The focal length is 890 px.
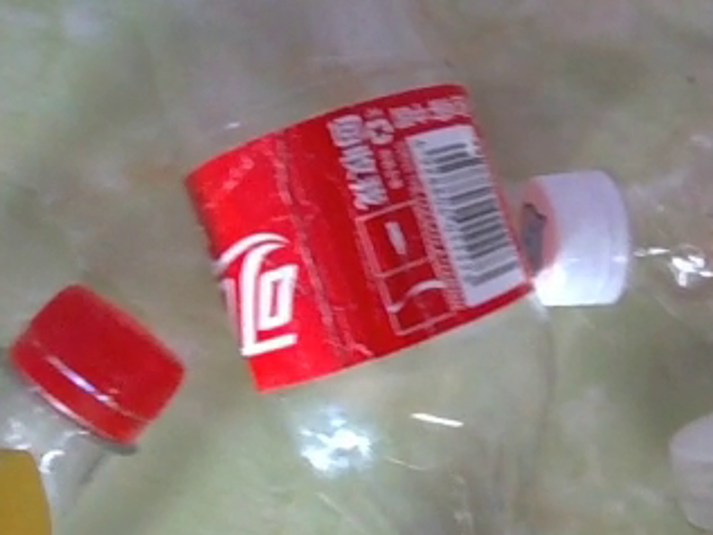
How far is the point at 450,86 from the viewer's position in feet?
0.573

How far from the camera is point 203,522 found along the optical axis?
21.4 centimetres

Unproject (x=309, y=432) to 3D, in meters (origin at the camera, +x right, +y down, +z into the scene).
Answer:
(-0.008, 0.031, 0.174)

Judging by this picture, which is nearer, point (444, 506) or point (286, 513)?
point (444, 506)

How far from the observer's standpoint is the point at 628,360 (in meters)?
0.232

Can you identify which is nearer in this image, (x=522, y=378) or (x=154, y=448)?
(x=522, y=378)

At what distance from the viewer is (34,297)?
21.0 centimetres

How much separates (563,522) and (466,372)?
82mm

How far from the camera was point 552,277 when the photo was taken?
18.9 centimetres

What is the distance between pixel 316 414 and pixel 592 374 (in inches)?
3.58

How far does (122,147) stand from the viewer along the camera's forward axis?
0.702 ft

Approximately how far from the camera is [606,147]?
233mm

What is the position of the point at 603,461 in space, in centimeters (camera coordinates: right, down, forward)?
(6.4, 5.0, 23.0)

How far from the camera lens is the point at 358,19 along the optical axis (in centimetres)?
22.4

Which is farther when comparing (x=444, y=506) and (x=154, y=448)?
(x=154, y=448)

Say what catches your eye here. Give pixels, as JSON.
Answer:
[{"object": "clear red-labelled bottle", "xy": [360, 237]}]

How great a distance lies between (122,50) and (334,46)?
1.99 inches

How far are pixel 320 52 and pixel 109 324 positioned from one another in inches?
3.41
